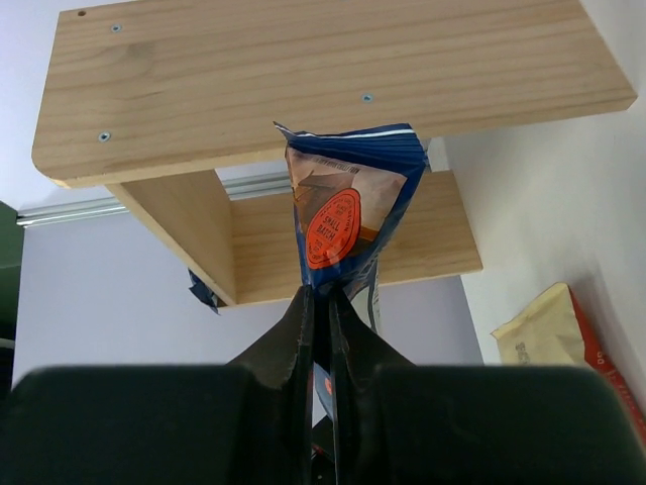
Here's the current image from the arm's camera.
- Along the viewing direction, how far away is the spot at pixel <305, 41>? I need it in cm.
- 34.5 cm.
- Identify the one closer to the camera: the spot at pixel <373, 159> or the spot at pixel <76, 233>.
- The spot at pixel <373, 159>.
- How much is the distance from the spot at pixel <305, 41> to the spot at pixel <76, 233>? I need it in cm.
- 78.1 cm.
- The spot at pixel <408, 322> from the spot at pixel <67, 274>, distance? I need it in cm.
- 73.9 cm.
- If I'm looking through this camera, how far away is the spot at pixel <67, 274>? I need it in cm.
- 85.5 cm.
- depth of the spot at pixel <408, 322>
I need it in cm.
- 79.3 cm.
- Quick check: how far is the spot at pixel <373, 159> from the spot at pixel <556, 269>? I need it in cm.
- 40.1 cm.
- Work out how far the spot at pixel <436, 444> is from the camera's viewpoint. I need it in cm.
- 3.0 cm.
